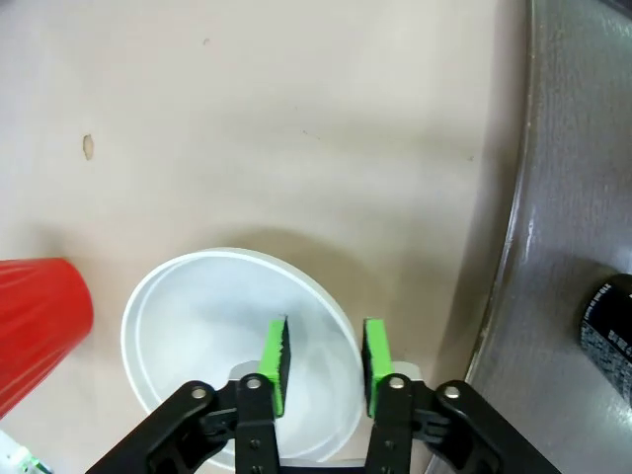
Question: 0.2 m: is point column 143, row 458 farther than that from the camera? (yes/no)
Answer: no

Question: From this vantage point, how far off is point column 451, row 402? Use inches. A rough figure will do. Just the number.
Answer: 4

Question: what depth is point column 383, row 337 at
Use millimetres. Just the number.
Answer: 137

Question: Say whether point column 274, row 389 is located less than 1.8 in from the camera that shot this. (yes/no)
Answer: no

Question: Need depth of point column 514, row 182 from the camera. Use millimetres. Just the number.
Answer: 154

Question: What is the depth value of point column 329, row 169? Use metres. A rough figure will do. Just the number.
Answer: 0.17

